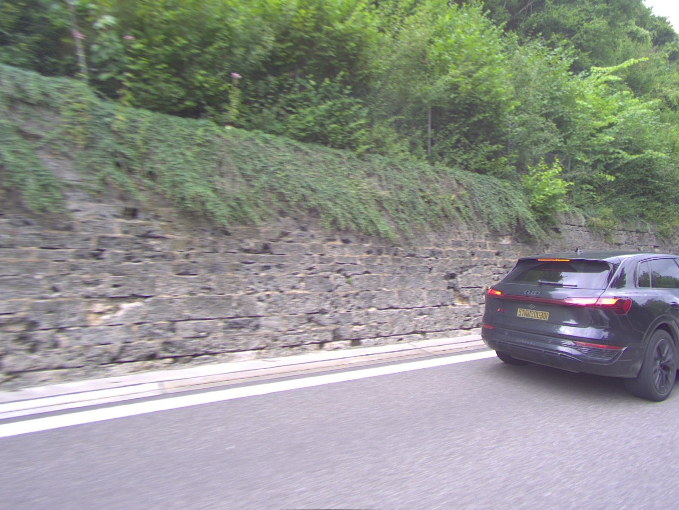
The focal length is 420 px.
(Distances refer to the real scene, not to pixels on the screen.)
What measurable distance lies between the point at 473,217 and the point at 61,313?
7415mm

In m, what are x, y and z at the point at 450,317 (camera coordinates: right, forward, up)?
(1.19, 4.49, -0.65)

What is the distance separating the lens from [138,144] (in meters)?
5.42

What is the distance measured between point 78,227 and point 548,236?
9683 millimetres

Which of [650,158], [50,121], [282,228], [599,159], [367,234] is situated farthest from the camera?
[650,158]

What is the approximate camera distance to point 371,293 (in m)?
6.96

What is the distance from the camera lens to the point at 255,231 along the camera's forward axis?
6.14 meters

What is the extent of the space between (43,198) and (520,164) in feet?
32.9

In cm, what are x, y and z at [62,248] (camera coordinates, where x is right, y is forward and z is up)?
(-323, 481, 7)

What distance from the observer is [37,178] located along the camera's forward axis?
189 inches

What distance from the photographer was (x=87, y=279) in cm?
489

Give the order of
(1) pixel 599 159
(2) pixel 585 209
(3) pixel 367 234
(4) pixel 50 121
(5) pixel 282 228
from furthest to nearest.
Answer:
1. (1) pixel 599 159
2. (2) pixel 585 209
3. (3) pixel 367 234
4. (5) pixel 282 228
5. (4) pixel 50 121

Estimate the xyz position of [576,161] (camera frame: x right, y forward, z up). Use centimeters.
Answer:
(651, 1160, 247)

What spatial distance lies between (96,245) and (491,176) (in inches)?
310

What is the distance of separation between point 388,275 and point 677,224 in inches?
521

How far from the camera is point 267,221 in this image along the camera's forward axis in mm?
6235

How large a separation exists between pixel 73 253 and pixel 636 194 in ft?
49.1

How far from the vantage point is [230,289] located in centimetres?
570

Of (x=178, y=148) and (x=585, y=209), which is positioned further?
(x=585, y=209)

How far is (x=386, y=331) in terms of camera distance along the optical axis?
6.94m

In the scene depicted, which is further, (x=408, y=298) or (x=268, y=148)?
(x=408, y=298)

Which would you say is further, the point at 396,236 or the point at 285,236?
the point at 396,236

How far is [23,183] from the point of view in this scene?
4.66 metres
